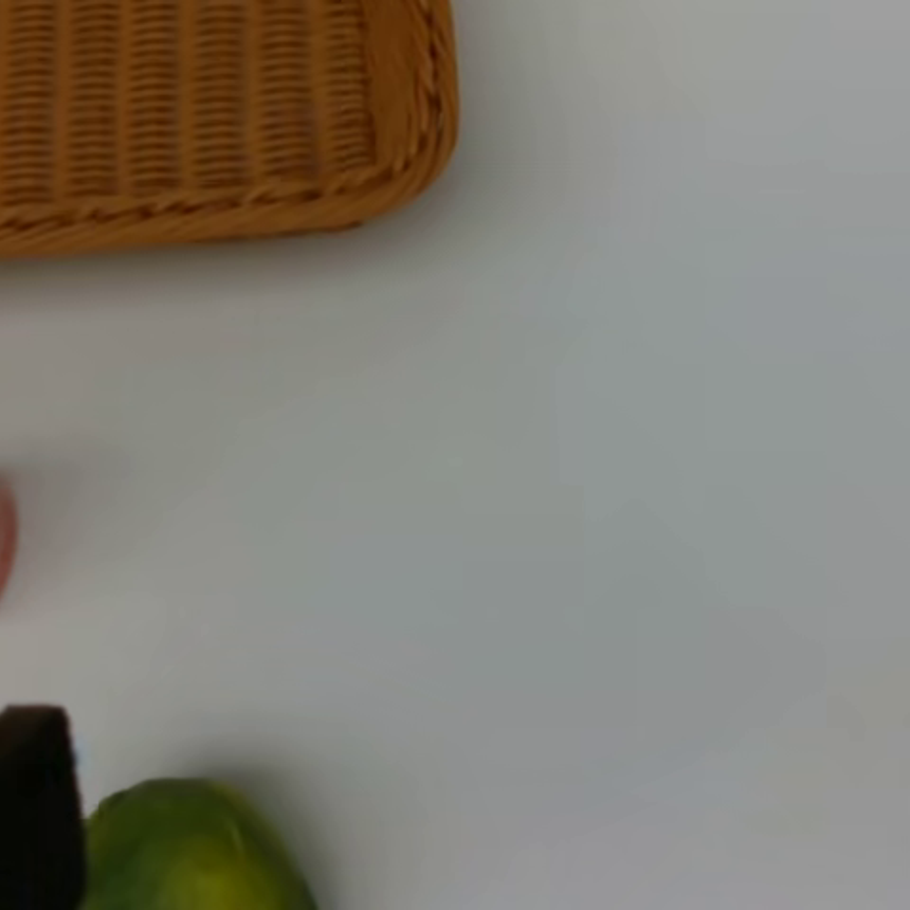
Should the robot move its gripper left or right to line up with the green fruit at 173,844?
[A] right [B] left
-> B
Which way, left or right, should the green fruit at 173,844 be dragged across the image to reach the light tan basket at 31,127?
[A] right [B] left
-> B
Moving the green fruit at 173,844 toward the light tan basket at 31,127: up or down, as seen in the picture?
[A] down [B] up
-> B
